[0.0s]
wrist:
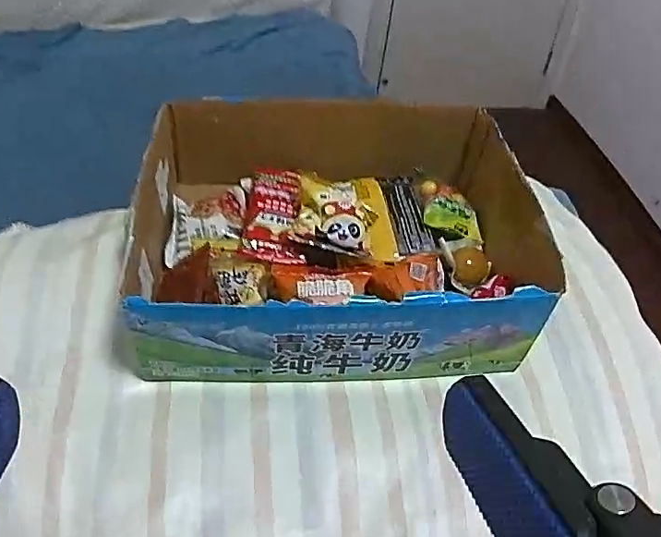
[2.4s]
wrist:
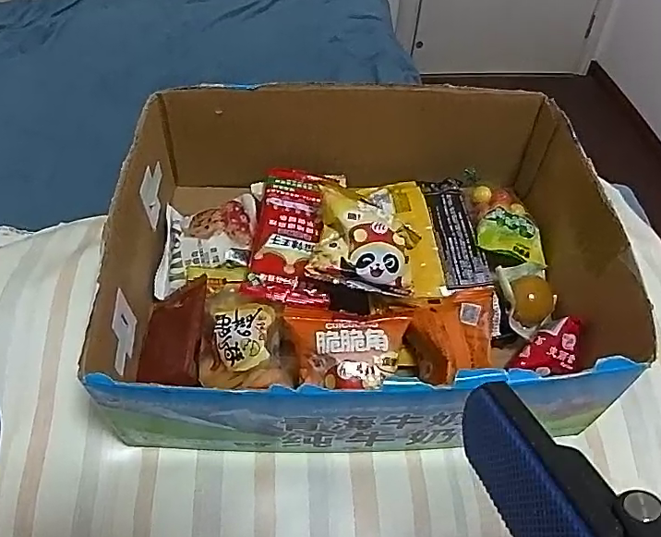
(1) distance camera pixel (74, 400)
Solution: 36.1 cm
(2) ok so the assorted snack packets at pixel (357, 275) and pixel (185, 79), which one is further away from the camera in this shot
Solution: Pixel (185, 79)
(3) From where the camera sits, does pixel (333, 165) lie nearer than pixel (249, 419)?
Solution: No
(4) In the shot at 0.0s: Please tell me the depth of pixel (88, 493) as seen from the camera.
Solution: 36.9 cm
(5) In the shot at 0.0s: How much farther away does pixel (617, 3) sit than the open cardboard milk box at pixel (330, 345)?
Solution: 131.8 cm
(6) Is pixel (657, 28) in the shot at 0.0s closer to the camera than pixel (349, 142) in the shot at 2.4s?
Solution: No
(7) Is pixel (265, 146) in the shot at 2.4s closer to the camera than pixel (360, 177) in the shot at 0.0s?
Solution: Yes
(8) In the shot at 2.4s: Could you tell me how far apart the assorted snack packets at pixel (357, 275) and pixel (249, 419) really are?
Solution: 11.6 cm
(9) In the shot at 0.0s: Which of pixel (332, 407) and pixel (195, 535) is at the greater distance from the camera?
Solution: Pixel (332, 407)
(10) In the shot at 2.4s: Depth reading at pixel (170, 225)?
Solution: 42.8 cm
